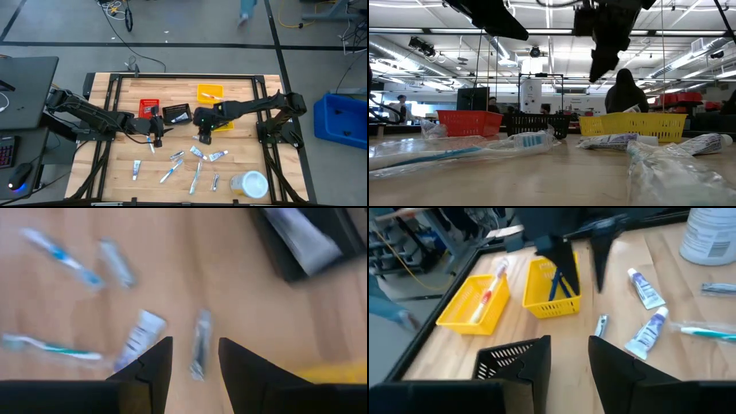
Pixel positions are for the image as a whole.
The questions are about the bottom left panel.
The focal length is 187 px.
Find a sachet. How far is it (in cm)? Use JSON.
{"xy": [199, 344], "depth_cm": 21.7}
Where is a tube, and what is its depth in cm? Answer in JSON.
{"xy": [137, 341], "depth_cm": 21.9}
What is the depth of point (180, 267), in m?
0.231
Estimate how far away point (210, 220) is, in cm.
22.7
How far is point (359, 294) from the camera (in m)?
0.194
